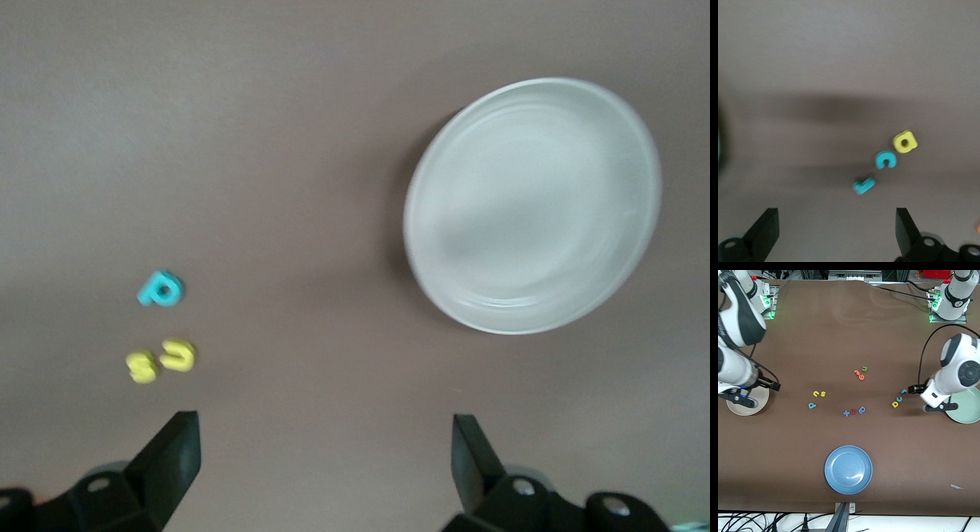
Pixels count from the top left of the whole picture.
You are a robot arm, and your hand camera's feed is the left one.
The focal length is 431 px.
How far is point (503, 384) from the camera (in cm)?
40.2
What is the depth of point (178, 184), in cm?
32.3
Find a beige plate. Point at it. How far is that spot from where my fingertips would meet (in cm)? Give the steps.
Where the fingertips would meet: pixel (329, 423), depth ≈ 16.4 cm
Beige plate: pixel (532, 210), depth ≈ 34.4 cm
Ahead = object depth - fingertip depth = 34.4 - 16.4 = 18.0 cm
Right of the fingertips ≈ 15.2 cm
Down from the fingertips ≈ -10.5 cm
Straight-line distance = √(ahead² + right² + down²) = √(18.0² + 15.2² + (-10.5)²) = 25.8 cm
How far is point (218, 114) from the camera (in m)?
0.31
